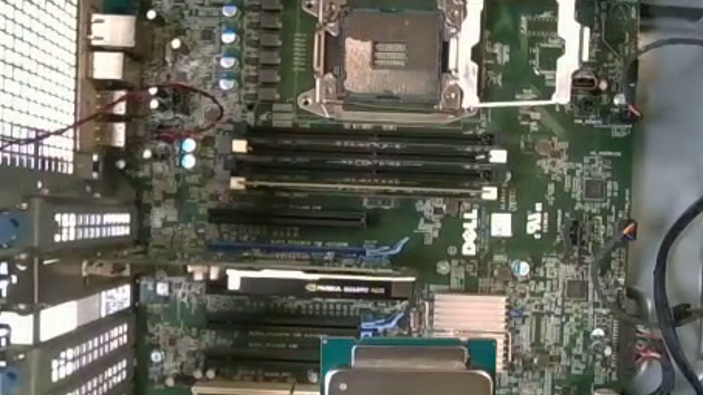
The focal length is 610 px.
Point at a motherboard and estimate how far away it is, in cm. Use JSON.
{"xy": [381, 141], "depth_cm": 35.1}
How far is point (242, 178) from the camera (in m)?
0.336
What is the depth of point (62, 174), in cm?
30.6
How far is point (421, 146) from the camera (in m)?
0.352
